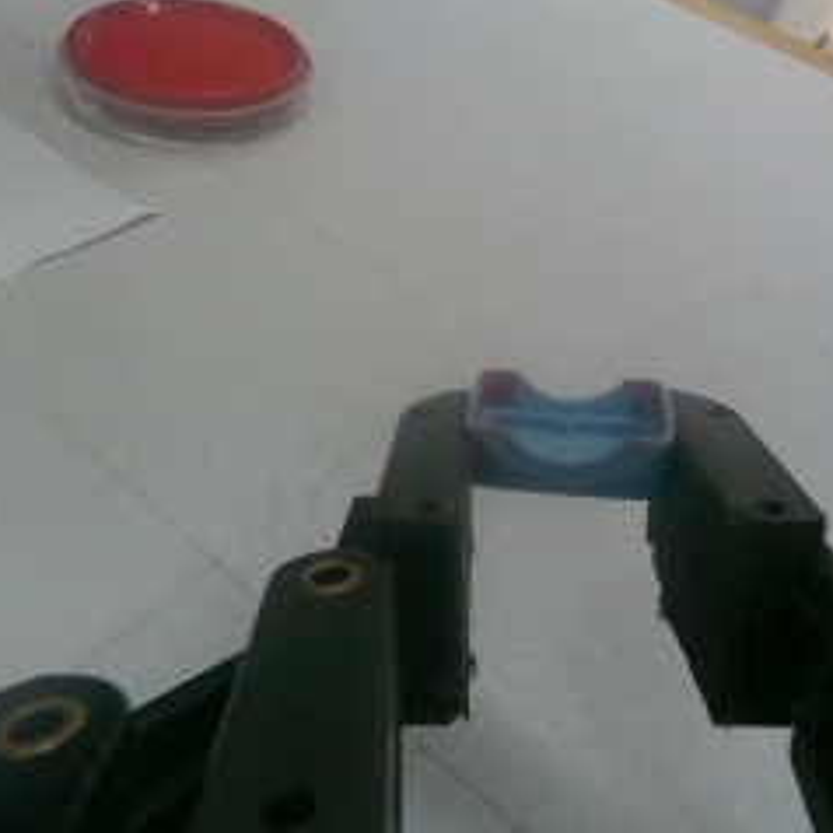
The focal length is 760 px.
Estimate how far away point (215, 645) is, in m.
0.137
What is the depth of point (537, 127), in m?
0.290
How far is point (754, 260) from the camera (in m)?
0.256
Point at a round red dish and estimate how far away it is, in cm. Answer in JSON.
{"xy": [183, 68], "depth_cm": 24.7}
